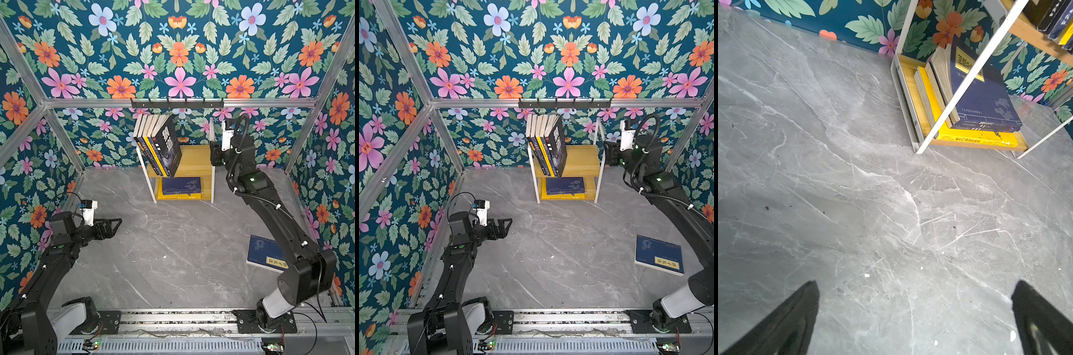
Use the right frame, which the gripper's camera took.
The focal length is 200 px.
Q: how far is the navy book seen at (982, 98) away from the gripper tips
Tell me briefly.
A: roughly 35.5 centimeters
